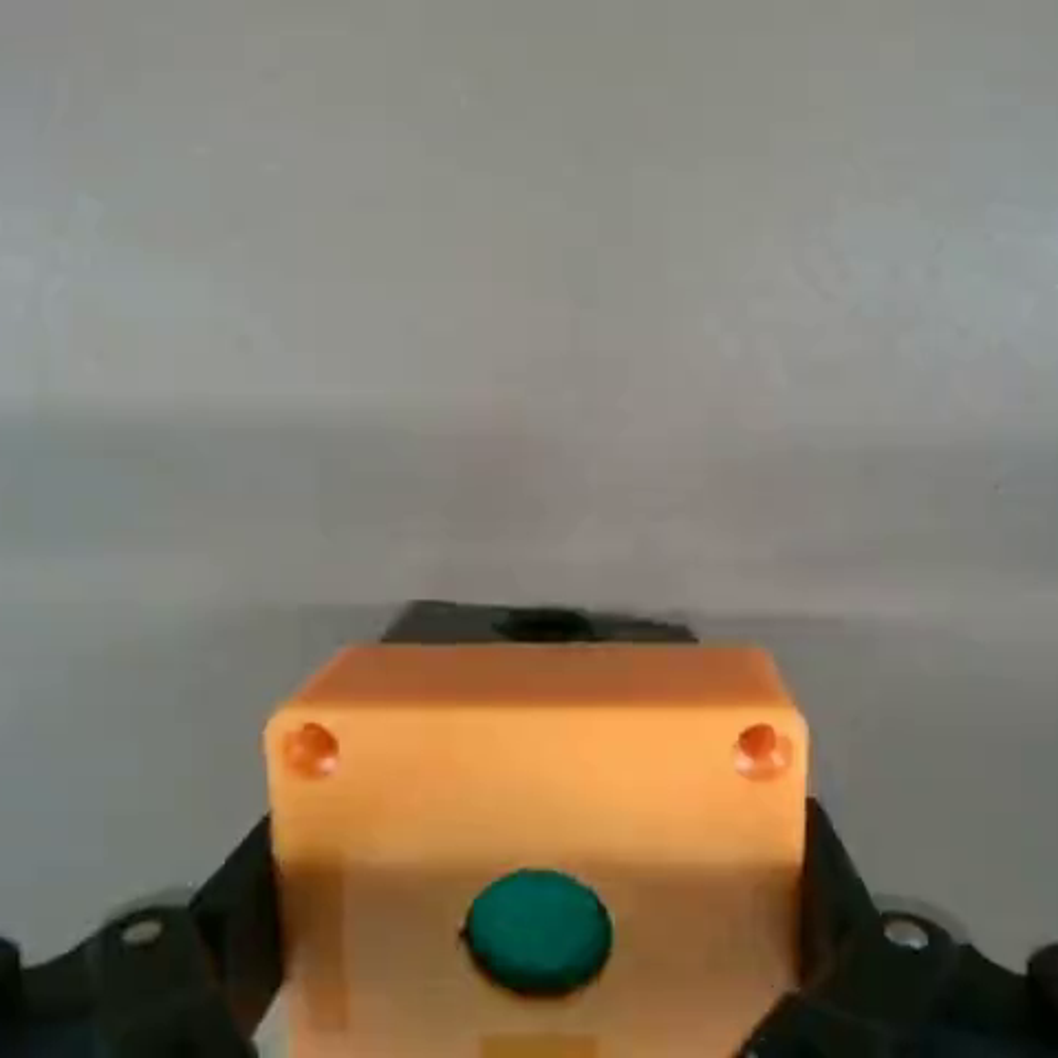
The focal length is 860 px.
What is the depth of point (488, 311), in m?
0.187
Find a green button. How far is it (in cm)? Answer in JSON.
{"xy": [536, 926], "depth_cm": 12.4}
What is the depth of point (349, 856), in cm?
12.2
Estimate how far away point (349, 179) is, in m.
0.182
